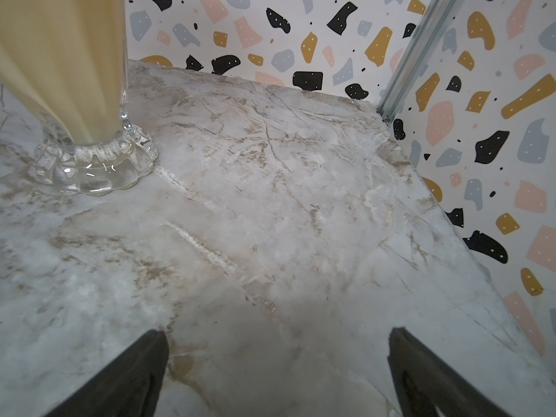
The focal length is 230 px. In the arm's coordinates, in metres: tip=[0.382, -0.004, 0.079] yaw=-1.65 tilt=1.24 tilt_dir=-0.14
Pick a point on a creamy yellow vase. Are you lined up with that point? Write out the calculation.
Creamy yellow vase: pixel (50, 47)
Spot straight below the gripper: (258, 376)
Offset right in the image ≈ -0.134 m
Offset up in the image ≈ 0.114 m
Image right, in the arm's axes = (cos(yaw), sin(yaw)) = (cos(-1.65), sin(-1.65)) = (-0.079, -0.997)
Image up, in the arm's axes = (-sin(yaw), cos(yaw)) = (0.997, -0.079)
Move = offset right × image right + offset up × image up = -0.134 × (-0.079, -0.997) + 0.114 × (0.997, -0.079) = (0.124, 0.125) m
New position = tip + move = (0.382, -0.004) + (0.124, 0.125) = (0.506, 0.121) m
Length of the move = √(0.124² + 0.125²) = 0.176 m
Lined up (within 0.02 m)? 0.176 ≥ 0.02, so no
